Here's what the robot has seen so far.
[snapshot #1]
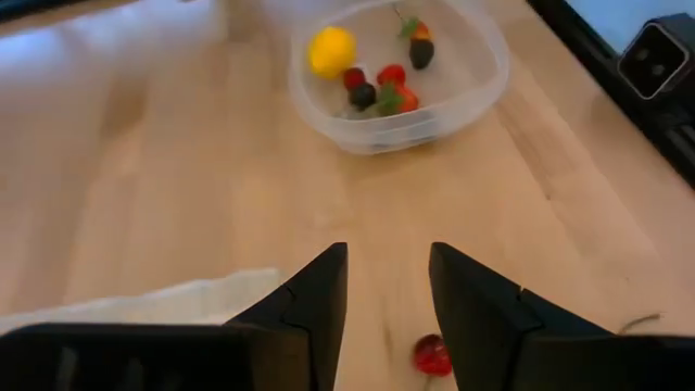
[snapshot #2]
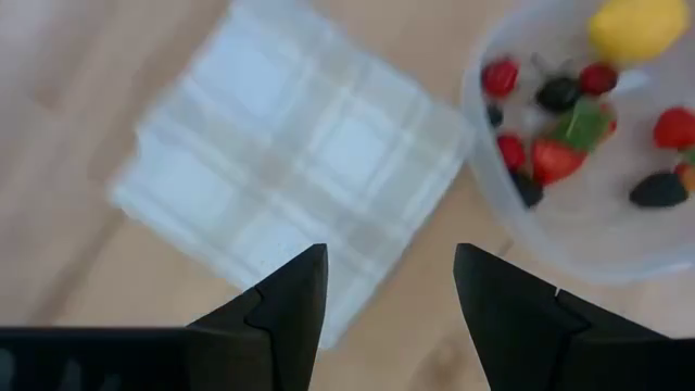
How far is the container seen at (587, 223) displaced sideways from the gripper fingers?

155 mm to the right

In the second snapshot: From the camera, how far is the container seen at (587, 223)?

244 mm

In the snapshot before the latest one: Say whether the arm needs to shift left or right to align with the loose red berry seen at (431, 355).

right

